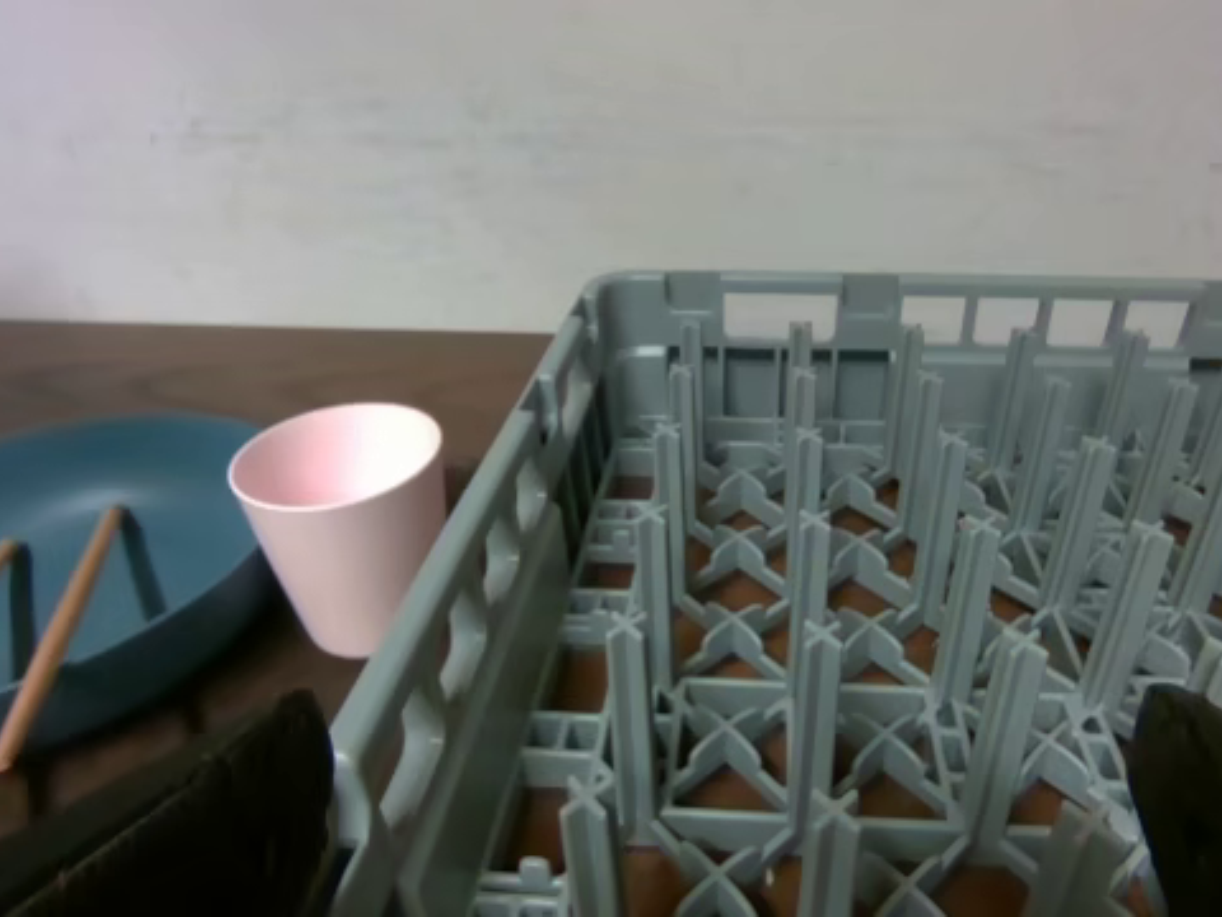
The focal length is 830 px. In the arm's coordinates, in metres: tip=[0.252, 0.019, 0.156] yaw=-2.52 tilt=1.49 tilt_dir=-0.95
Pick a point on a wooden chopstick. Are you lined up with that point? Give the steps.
Wooden chopstick: at (67, 615)
Going straight down, the gripper lands: below the image
Offset right in the image ≈ -0.262 m
Offset up in the image ≈ 0.184 m
Image right, in the arm's axes = (cos(yaw), sin(yaw)) = (cos(-2.52), sin(-2.52)) = (-0.813, -0.582)
Image up, in the arm's axes = (-sin(yaw), cos(yaw)) = (0.582, -0.813)
Move = offset right × image right + offset up × image up = -0.262 × (-0.813, -0.582) + 0.184 × (0.582, -0.813) = (0.320, 0.003) m
Goal = tip + move = (0.252, 0.019) + (0.320, 0.003) = (0.572, 0.022) m
Length of the move = √(0.320² + 0.003²) = 0.320 m
Lined up (within 0.02 m)? 0.320 ≥ 0.02, so no
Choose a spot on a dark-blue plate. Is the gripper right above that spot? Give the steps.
Dark-blue plate: at (26, 487)
Going straight down, the gripper lands: below the image
Offset right in the image ≈ -0.339 m
Offset up in the image ≈ 0.270 m
Image right, in the arm's axes = (cos(yaw), sin(yaw)) = (cos(-2.52), sin(-2.52)) = (-0.813, -0.582)
Image up, in the arm's axes = (-sin(yaw), cos(yaw)) = (0.582, -0.813)
Move = offset right × image right + offset up × image up = -0.339 × (-0.813, -0.582) + 0.270 × (0.582, -0.813) = (0.433, -0.022) m
Goal = tip + move = (0.252, 0.019) + (0.433, -0.022) = (0.685, -0.003) m
Length of the move = √(0.433² + (-0.022)²) = 0.434 m
Lined up (within 0.02 m)? 0.434 ≥ 0.02, so no
